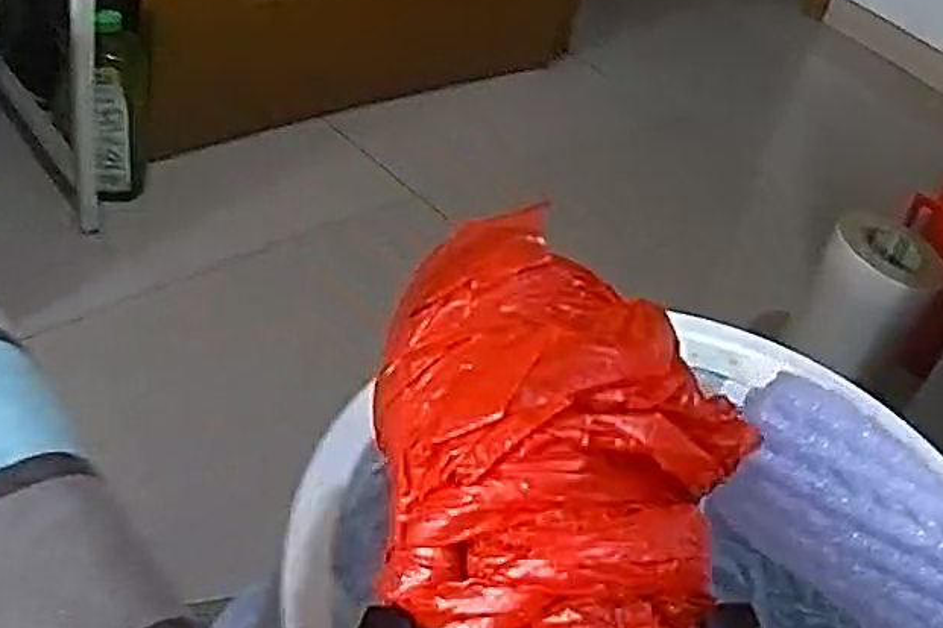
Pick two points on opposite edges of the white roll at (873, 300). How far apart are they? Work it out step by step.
Physical size ≈ 10.8 cm
Opposite edges: (818, 270), (911, 322)
Apparent size = √((911 − 818)² + (322 − 270)²) = 107 px
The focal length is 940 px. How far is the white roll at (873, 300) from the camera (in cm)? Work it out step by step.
Distance = focal length × physical size / apparent size = 940 × 10.8 / 107 = 94.9 cm
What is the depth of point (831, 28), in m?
2.361
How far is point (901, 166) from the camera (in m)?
1.756
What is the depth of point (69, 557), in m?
0.169
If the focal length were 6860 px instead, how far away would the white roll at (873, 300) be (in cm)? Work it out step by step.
Distance = focal length × physical size / apparent size = 6860 × 10.8 / 107 = 692.4 cm
